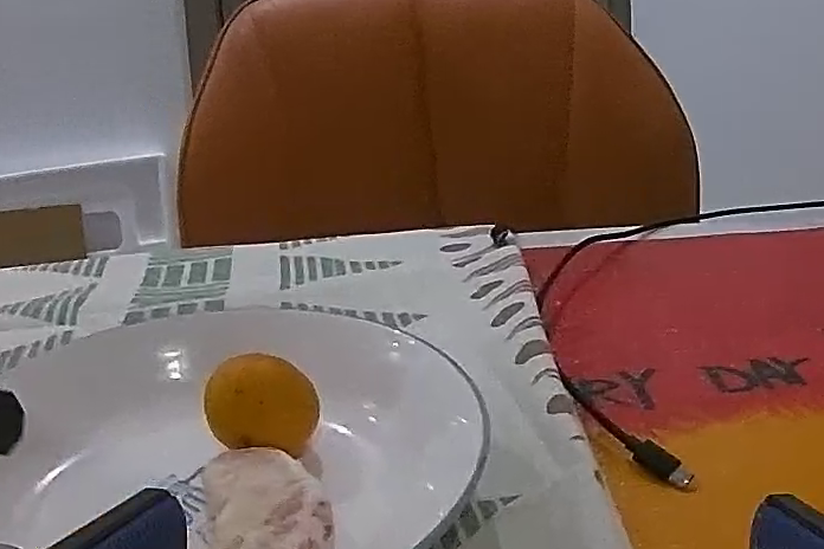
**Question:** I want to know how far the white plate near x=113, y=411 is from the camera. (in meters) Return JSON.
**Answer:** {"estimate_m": 0.343}

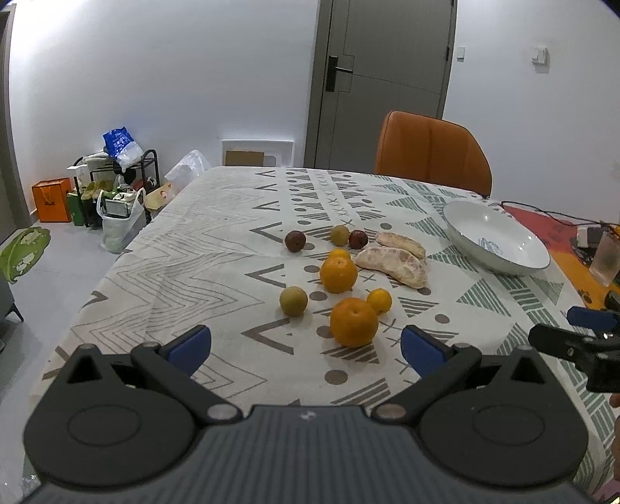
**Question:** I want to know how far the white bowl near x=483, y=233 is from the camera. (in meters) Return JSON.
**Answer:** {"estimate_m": 0.450}

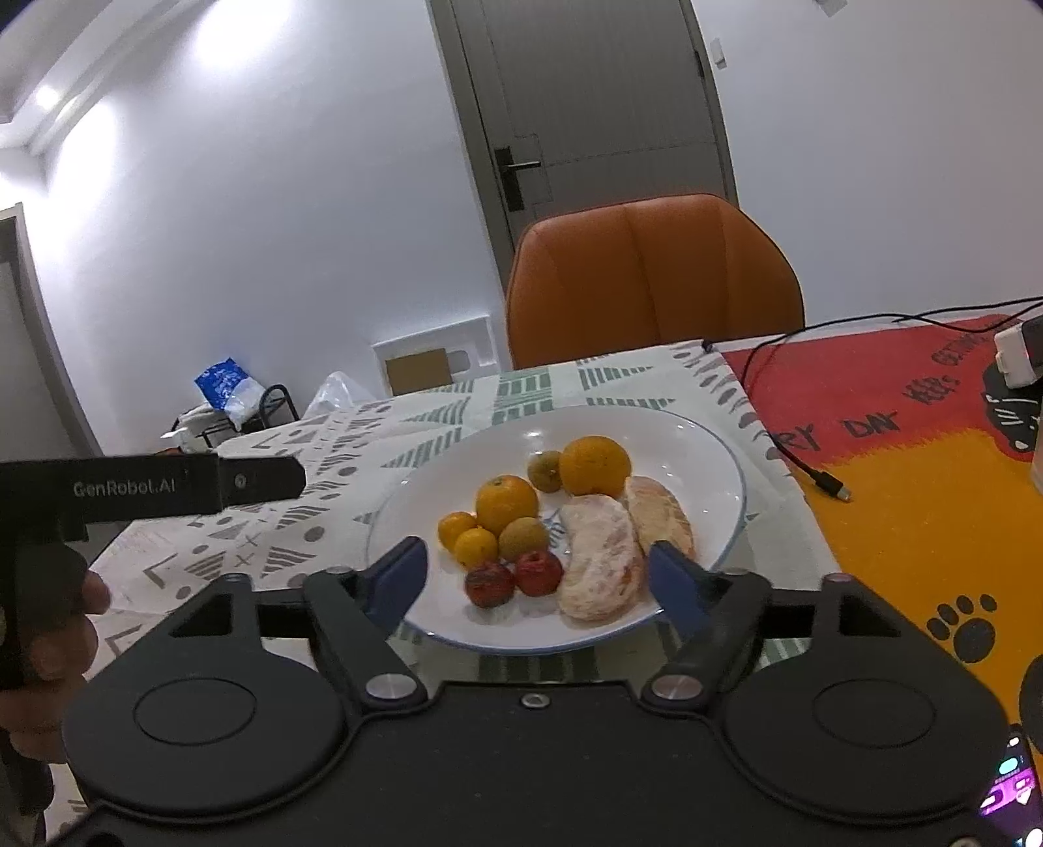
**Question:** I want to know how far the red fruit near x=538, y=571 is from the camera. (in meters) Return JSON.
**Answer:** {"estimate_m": 0.236}

